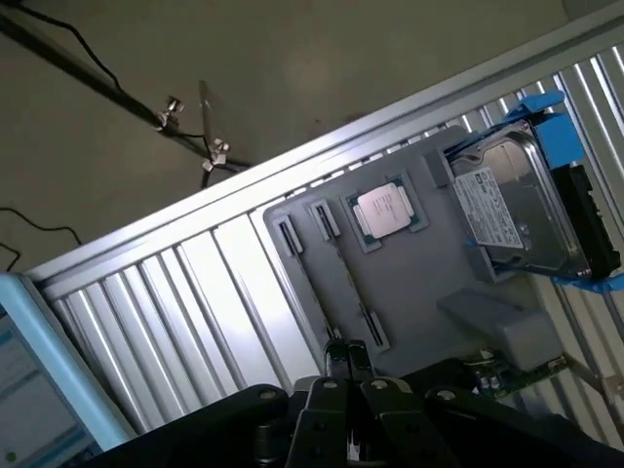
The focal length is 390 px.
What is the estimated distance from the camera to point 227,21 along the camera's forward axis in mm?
1229

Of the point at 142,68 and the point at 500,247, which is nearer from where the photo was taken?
the point at 500,247

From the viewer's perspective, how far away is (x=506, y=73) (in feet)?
1.200

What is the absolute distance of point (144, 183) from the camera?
123.8cm

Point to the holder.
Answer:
(409, 283)

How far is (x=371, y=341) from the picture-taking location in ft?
1.121

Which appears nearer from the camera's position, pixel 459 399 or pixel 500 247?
pixel 459 399

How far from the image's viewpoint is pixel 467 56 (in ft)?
4.004

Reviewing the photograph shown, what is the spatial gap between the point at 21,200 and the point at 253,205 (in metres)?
1.252

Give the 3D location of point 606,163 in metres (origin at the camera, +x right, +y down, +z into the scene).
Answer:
(0.288, -0.073, 0.370)

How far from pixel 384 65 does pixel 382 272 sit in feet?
3.487

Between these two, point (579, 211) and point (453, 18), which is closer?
point (579, 211)

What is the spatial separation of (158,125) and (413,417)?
1.776ft

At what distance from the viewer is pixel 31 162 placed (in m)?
1.242

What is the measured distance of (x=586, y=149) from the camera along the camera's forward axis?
14.61 inches

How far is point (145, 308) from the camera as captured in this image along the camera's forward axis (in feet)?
1.210

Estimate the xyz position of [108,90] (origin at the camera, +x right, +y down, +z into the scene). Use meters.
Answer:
(-0.199, -0.146, 0.374)

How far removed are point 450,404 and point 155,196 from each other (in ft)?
4.178
